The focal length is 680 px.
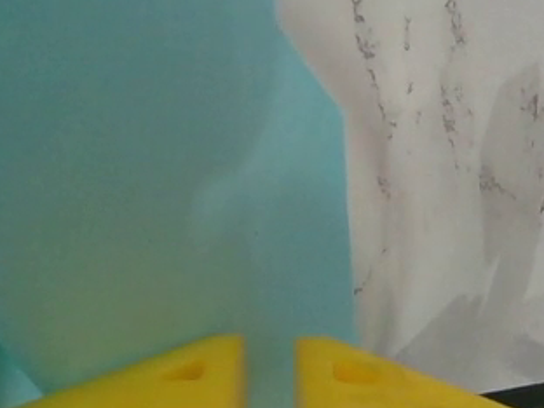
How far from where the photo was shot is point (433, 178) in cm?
15.1

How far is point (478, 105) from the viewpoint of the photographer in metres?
0.161

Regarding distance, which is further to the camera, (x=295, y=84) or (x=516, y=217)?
(x=516, y=217)

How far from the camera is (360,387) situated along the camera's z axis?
76 mm

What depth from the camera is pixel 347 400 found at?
0.239ft

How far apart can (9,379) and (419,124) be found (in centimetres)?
9.4

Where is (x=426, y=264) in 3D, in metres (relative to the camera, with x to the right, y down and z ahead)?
(0.035, 0.014, 0.158)

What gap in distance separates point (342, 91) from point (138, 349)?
0.056m

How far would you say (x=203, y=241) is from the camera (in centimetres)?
8.8

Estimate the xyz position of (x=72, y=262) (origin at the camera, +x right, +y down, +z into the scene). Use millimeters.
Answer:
(-22, 6, 75)

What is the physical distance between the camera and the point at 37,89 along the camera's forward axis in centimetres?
6.6

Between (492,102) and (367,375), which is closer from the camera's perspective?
(367,375)

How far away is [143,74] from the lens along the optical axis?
0.245 ft

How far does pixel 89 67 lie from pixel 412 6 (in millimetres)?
76

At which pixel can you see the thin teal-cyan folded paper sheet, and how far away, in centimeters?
[21, 93], 6.5 centimeters

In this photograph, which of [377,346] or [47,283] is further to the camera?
[377,346]

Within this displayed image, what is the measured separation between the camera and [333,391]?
0.245 feet

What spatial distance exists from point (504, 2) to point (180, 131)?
0.362 feet
